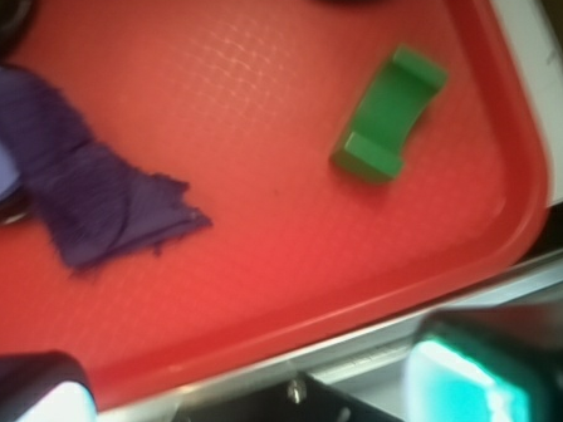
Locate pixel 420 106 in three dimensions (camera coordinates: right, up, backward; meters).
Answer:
(0.072, 0.054, -0.218)

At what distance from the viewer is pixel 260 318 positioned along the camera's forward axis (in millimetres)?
218

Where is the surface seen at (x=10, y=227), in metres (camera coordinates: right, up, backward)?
(-0.146, -0.009, -0.211)

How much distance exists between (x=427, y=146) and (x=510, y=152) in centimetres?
4.5

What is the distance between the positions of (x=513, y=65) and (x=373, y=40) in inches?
2.97

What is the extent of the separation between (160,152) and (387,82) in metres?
0.12

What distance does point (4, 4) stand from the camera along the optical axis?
199 millimetres

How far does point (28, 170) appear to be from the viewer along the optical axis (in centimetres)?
17.8

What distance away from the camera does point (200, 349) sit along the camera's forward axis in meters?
0.21

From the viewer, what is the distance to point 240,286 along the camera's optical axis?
220 mm

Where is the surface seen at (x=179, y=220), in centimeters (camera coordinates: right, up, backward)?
(-5.3, -0.5, -21.1)

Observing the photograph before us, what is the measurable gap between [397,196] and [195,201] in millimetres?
110

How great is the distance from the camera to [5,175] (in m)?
0.18

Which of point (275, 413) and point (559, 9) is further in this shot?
point (559, 9)

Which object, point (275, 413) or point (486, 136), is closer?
point (275, 413)

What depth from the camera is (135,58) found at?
223 millimetres

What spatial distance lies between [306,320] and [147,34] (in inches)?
6.95

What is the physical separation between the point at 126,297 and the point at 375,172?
5.67 inches

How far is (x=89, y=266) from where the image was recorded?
0.21 meters

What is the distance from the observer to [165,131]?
0.22 metres
